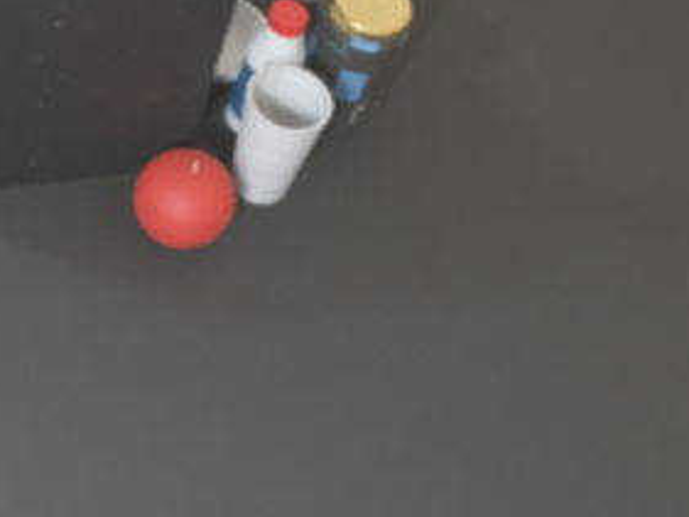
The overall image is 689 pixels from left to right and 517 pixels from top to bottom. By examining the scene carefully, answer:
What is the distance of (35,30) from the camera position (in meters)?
1.18

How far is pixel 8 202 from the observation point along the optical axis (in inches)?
51.95

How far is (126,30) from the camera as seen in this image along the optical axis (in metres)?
1.21

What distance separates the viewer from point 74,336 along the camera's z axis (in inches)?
49.87

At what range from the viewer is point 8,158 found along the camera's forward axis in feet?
4.25

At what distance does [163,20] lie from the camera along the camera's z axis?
121.5cm

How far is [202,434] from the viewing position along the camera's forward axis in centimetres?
124.9

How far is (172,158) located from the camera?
51.20 inches

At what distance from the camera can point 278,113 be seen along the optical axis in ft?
4.49
